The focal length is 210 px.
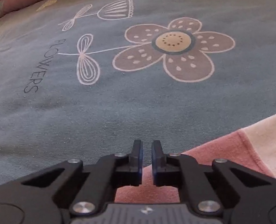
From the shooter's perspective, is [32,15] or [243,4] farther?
[32,15]

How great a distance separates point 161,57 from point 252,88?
0.127 m

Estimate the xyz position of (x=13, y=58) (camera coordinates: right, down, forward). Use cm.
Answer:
(-26.5, -10.8, 38.6)

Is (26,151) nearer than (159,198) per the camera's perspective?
No

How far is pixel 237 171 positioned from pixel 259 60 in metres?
0.215

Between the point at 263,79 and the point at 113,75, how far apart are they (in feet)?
0.623

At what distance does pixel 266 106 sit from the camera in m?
0.195

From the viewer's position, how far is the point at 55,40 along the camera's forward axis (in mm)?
384

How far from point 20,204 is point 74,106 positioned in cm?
19.5

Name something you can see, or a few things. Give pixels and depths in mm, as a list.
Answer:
- blue flowered bedcover (120, 102): 240 mm

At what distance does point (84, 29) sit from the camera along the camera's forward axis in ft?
1.269

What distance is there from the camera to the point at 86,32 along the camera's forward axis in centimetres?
37.3

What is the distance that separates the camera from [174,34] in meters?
0.310

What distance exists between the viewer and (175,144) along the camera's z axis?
19.3 cm

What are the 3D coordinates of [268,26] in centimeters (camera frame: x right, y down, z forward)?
(21.8, -14.0, 28.5)

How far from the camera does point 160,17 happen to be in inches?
14.09

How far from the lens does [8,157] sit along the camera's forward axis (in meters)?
0.221

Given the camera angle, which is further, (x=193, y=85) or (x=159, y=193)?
(x=193, y=85)
